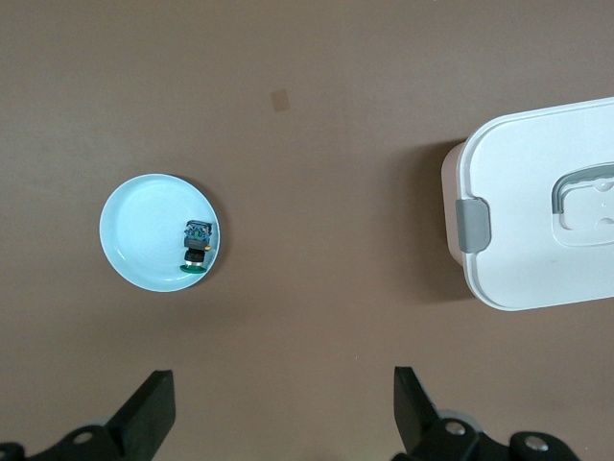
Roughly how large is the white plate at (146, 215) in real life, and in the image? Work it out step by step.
True span: about 18.4 cm
Opposite edges: (100, 232), (219, 232)
Span in the image = 219 - 100 = 119 px
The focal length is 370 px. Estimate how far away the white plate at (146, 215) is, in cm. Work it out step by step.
Distance from the camera = focal length * true span / span in the image = 370 * 18.4 / 119 = 57.2 cm
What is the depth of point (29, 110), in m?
0.555
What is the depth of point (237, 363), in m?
0.631
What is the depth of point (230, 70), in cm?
54.9
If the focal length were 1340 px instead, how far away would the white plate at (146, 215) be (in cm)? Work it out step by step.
Distance from the camera = focal length * true span / span in the image = 1340 * 18.4 / 119 = 207.2 cm
